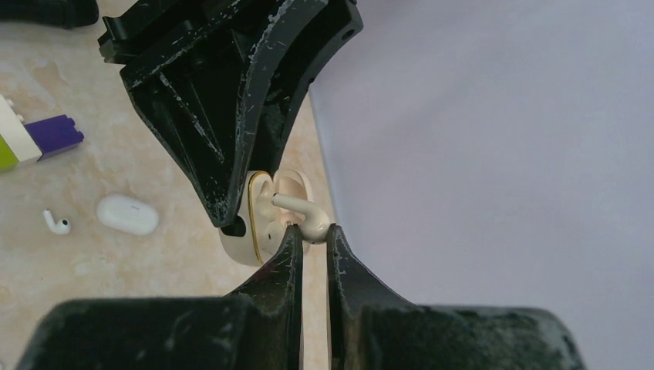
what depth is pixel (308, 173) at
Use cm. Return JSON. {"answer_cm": 68.1}
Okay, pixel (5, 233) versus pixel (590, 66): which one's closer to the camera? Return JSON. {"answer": "pixel (5, 233)"}
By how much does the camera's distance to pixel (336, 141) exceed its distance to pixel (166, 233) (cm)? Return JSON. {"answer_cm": 30.4}
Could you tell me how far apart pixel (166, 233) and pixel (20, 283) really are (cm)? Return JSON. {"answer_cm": 14.9}
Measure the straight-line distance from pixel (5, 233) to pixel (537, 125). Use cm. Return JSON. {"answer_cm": 68.2}
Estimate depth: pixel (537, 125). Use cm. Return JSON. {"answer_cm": 51.5}
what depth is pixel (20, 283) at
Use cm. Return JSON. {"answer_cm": 31.9}
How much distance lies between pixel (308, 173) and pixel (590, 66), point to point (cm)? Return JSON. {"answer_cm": 48.7}
